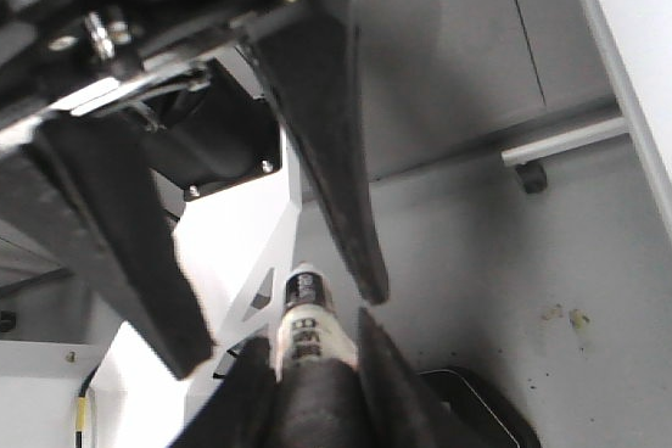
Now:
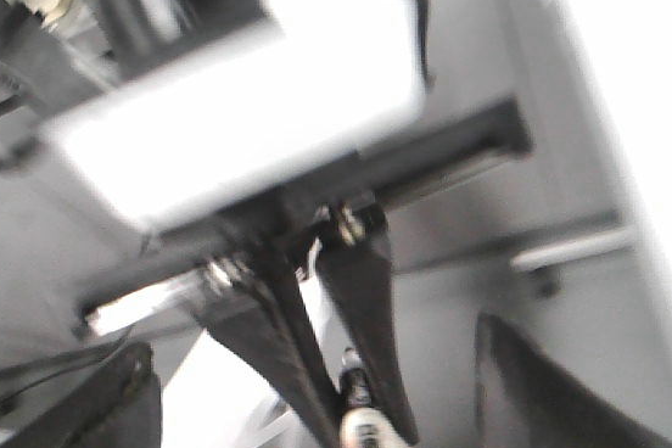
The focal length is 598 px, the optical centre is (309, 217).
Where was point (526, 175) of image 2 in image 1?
[516, 64]
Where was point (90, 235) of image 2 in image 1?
hidden
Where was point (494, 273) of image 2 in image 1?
[481, 171]
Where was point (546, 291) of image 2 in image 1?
[535, 186]
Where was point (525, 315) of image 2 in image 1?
[512, 213]
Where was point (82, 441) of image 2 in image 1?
on the gripper
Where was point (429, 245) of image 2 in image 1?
[416, 145]
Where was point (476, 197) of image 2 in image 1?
[464, 91]
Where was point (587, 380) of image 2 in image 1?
[574, 271]
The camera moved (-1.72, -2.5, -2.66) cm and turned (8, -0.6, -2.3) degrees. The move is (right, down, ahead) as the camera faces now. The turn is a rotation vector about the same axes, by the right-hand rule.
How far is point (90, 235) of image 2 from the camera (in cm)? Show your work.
Match in image 1: hidden, so can't triangulate
Depth by eye ≈ 123.3 cm
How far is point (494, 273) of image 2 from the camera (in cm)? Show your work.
Match in image 1: (481, 171)
Lens distortion: small
With the camera's turn undone = (481, 171) rotated by (-8, 0.6, 2.3) degrees = (488, 262)
Shift in y = 262 - 273 = -11 px
Pixels from centre = 262 - 217 = 45 px
Depth = (focal length × move down - pixels from centre × move ahead) / shift = (598 × (-2.5) - 45 × (-2.66)) / (-11) = (-1495 - (-119.7)) / (-11) = -1375.3 / (-11) = 125.0 cm
